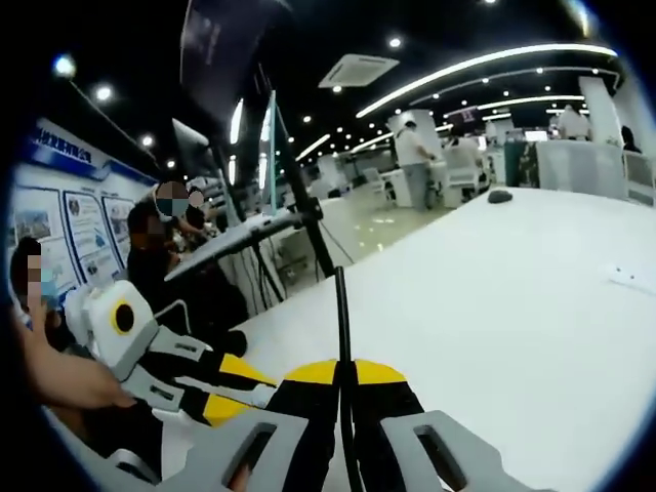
farther from lens, the spot at x=300, y=147 or the spot at x=436, y=213: The spot at x=300, y=147
Euclidean distance the spot at x=487, y=270 to the spot at x=380, y=135: 17.5 feet
farthest of the spot at x=507, y=154 and the spot at x=251, y=388: The spot at x=507, y=154
the spot at x=385, y=295 distance from viewpoint: 1.0 feet
how much farther the spot at x=380, y=135 is than the spot at x=487, y=270: 14.4 feet
